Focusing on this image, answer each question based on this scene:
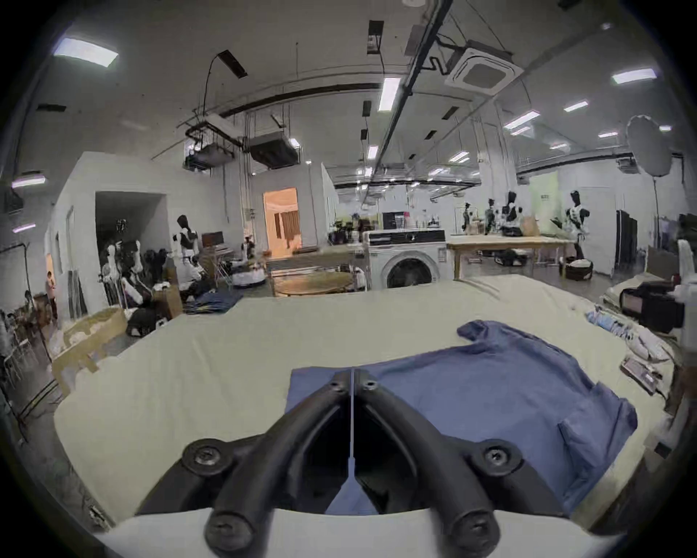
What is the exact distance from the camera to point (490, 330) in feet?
1.492

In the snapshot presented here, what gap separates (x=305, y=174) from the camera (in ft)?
19.100

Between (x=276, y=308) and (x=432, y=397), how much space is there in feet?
2.471

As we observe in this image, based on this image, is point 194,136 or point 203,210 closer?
point 194,136

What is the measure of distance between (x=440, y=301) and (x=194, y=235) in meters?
3.892

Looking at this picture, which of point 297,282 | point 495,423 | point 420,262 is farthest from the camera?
point 297,282

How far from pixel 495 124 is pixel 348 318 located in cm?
799.7

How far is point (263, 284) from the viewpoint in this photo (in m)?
3.888

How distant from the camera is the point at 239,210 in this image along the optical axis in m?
5.329

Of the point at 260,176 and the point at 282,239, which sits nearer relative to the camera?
the point at 260,176

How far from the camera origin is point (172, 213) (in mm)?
3481

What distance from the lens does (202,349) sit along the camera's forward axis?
1.732ft

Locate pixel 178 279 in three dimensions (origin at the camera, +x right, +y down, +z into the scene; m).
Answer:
(-3.867, -0.002, 3.676)

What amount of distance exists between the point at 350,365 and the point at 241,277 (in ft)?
12.170

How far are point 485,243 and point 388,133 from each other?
5.419 metres

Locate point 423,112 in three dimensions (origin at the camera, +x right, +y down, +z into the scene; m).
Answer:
(2.780, -6.222, 5.744)

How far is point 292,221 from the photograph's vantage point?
666.0cm

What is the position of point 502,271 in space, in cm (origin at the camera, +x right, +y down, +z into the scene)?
(293.2, -16.1, 324.7)

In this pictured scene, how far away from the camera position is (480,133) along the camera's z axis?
4712 mm

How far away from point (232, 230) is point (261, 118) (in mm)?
3925

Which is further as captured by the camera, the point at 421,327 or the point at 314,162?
the point at 314,162

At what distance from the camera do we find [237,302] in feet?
3.257

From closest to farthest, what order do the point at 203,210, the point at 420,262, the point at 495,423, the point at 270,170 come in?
the point at 495,423
the point at 420,262
the point at 203,210
the point at 270,170
